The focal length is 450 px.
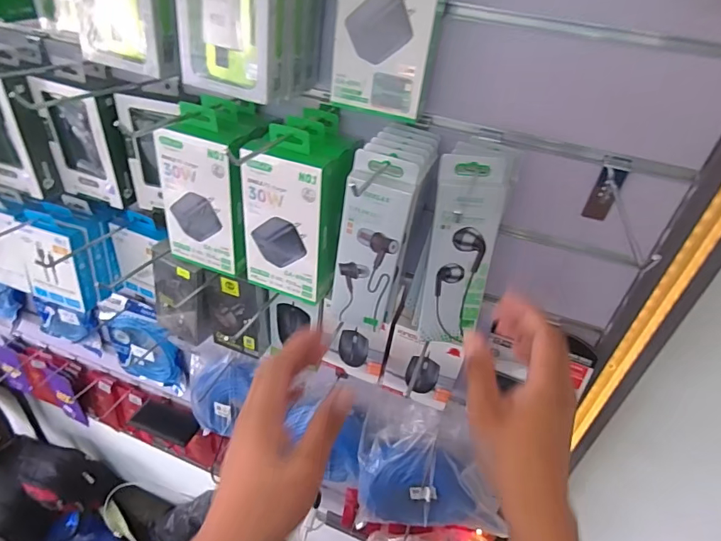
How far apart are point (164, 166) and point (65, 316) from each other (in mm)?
620

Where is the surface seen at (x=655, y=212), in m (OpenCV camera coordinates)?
(0.297, -0.058, 0.448)

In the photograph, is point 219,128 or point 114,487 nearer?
point 219,128

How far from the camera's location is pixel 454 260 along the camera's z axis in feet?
1.46

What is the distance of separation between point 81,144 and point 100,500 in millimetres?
1227

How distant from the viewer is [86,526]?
1344mm

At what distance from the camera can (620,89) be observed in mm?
445

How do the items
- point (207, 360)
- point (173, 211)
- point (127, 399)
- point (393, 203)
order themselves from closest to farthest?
1. point (393, 203)
2. point (173, 211)
3. point (207, 360)
4. point (127, 399)

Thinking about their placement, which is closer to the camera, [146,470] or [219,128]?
[219,128]

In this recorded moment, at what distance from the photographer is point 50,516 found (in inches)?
52.49

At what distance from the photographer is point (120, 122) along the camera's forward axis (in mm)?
552

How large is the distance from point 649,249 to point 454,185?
221mm

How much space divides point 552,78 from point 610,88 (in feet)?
0.20

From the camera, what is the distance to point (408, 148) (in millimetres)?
426

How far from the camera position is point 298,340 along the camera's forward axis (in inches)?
13.95

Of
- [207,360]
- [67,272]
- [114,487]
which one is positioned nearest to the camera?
[67,272]

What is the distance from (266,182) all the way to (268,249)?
0.262 ft

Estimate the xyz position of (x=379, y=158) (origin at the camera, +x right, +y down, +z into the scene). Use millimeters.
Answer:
(17, -100, 400)

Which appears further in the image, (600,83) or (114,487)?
(114,487)

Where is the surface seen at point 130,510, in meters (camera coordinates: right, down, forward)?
(-0.725, 0.756, 1.407)

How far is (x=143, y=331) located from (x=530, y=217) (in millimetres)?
733

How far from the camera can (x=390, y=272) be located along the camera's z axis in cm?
44.7

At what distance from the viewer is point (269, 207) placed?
46.3 cm
